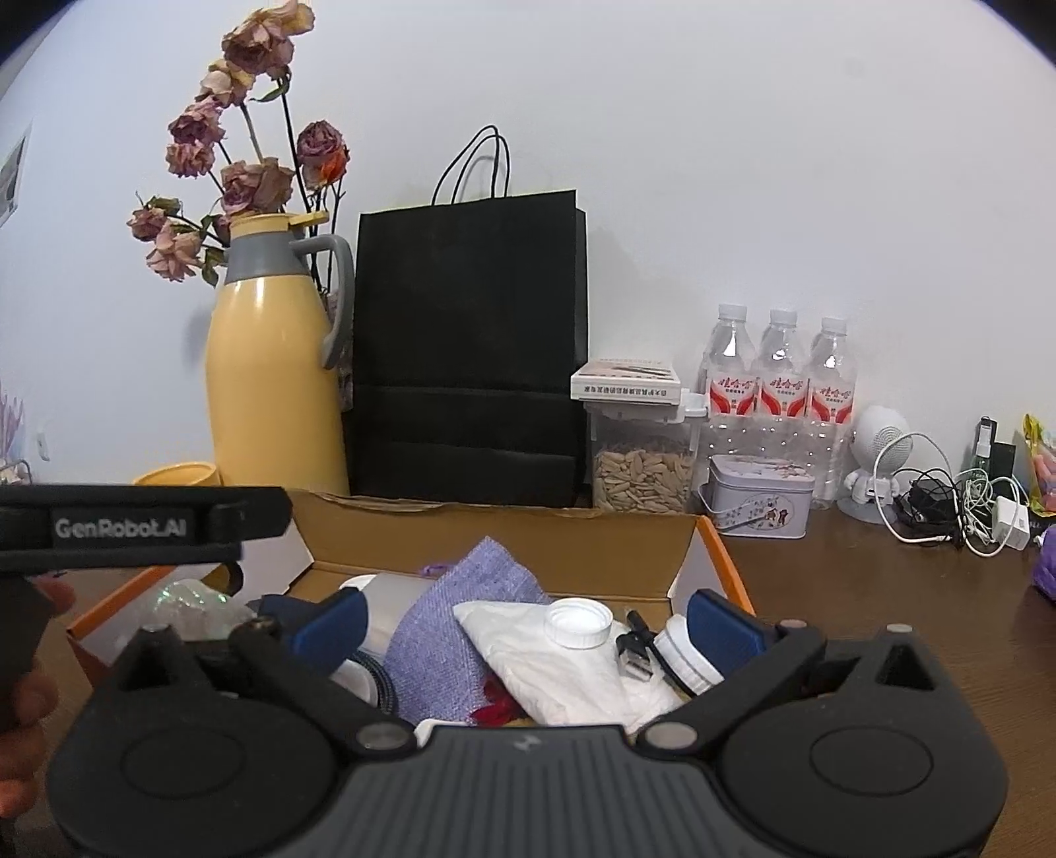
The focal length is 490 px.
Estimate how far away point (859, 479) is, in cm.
49.7
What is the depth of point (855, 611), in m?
0.32
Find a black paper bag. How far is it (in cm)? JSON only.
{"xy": [470, 296], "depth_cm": 47.2}
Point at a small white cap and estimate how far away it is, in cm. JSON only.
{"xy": [577, 624], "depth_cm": 19.8}
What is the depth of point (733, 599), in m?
0.23
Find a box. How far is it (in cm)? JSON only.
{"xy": [753, 495], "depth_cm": 44.0}
